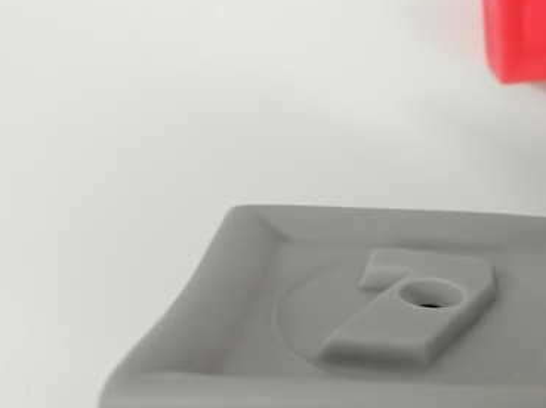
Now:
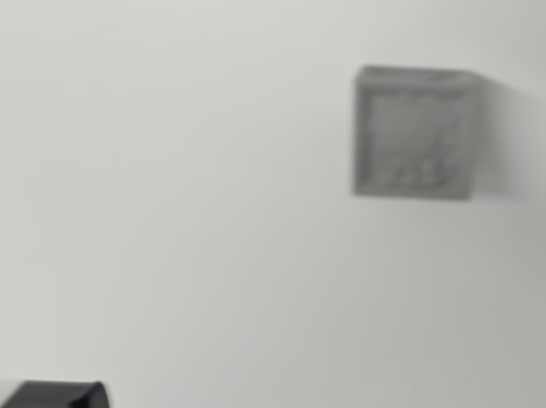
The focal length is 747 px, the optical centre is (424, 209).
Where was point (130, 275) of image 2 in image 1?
out of view
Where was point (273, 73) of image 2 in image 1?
[114, 222]
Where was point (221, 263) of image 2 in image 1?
out of view
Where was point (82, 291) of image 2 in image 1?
out of view
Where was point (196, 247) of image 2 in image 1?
out of view
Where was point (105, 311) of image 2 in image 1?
out of view
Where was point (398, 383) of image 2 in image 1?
out of view
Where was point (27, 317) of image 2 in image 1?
out of view
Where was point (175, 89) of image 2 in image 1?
out of view
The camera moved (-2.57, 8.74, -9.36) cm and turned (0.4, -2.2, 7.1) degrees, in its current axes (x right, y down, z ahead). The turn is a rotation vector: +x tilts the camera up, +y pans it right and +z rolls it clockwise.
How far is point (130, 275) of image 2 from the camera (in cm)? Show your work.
Same point in image 1: out of view, so can't triangulate
Estimated depth ≈ 40.0 cm
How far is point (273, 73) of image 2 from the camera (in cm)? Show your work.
Same point in image 1: (114, 222)
Lens distortion: small
With the camera's turn undone = (114, 222) rotated by (-0.4, 2.2, -7.1) degrees = (151, 263)
Disparity in y = 263 − 73 = 190 px
Pixels from centre = 263 − 209 = 54 px
Depth = (focal length × move down − pixels from centre × move ahead) ÷ disparity = (747 × 8.74 − 54 × (-9.36)) ÷ 190 = (6528.78 − (-505.44)) ÷ 190 = 7034.22 ÷ 190 = 37.0 cm
